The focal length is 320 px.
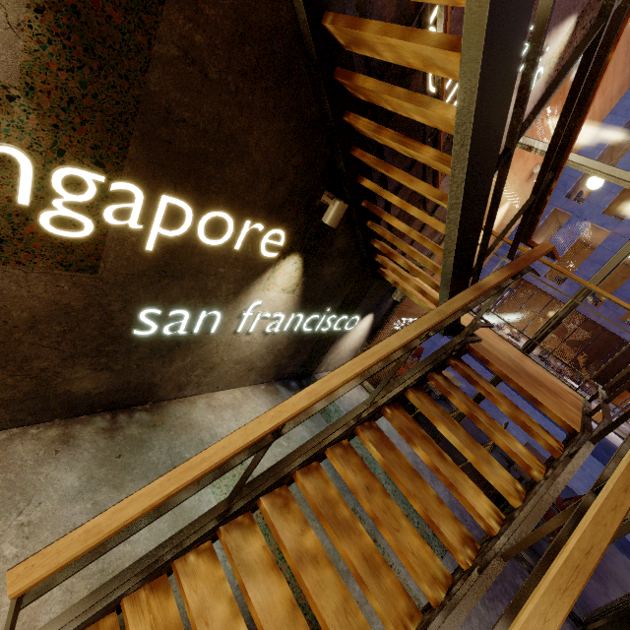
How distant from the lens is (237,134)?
2.24m

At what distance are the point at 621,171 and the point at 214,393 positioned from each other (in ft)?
18.6

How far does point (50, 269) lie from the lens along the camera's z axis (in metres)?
2.07

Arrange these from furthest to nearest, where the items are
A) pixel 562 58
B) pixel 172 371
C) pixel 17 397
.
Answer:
pixel 562 58
pixel 172 371
pixel 17 397

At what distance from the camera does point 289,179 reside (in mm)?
2732

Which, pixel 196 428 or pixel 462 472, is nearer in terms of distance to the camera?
pixel 462 472

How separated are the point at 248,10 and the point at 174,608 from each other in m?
3.57

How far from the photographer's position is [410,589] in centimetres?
325

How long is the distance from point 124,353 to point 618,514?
343 centimetres

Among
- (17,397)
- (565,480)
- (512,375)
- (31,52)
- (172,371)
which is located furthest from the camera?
(172,371)

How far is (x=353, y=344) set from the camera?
5766 mm

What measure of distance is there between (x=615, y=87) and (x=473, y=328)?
6000mm

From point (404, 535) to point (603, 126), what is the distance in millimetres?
23479

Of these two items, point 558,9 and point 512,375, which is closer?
point 512,375

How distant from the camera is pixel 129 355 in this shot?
2.90 m

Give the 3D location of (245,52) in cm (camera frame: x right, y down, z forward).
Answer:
(-43, -163, 196)

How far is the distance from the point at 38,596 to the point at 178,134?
7.94ft

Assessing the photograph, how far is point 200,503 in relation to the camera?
2.91m

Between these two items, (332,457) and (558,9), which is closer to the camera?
(332,457)

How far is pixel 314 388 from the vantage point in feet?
5.60

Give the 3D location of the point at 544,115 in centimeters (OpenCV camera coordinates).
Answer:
(339, -294, 465)

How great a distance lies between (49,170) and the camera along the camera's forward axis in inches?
69.4

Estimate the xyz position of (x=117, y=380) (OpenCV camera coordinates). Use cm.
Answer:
(-188, 62, 301)
